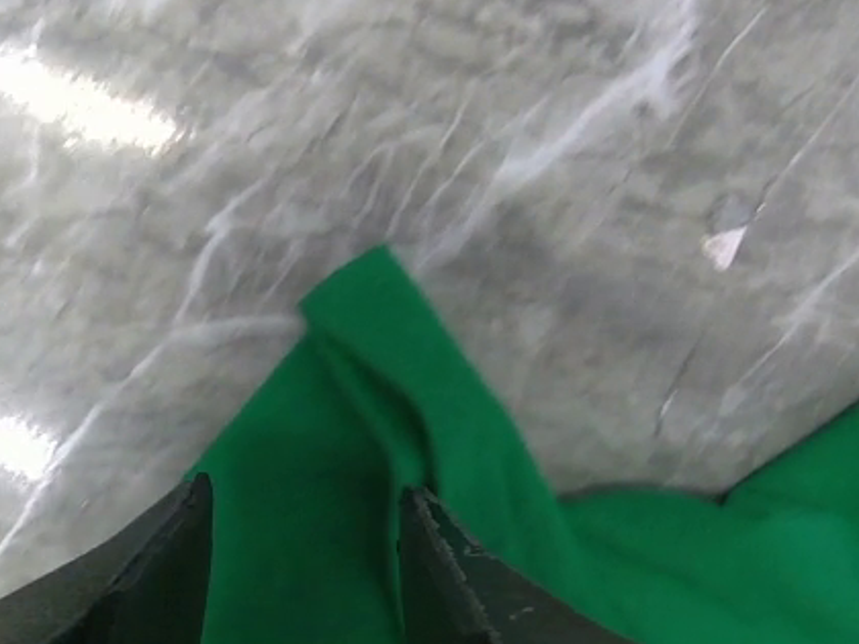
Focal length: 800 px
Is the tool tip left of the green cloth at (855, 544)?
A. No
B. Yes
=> B. Yes
